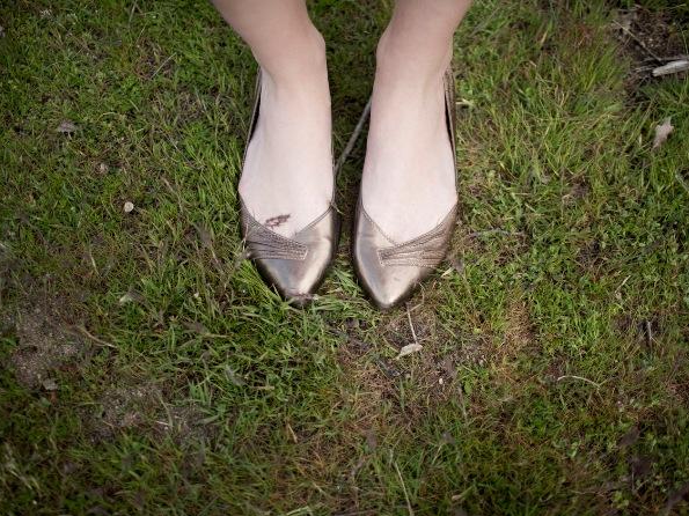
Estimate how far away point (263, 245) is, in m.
0.762
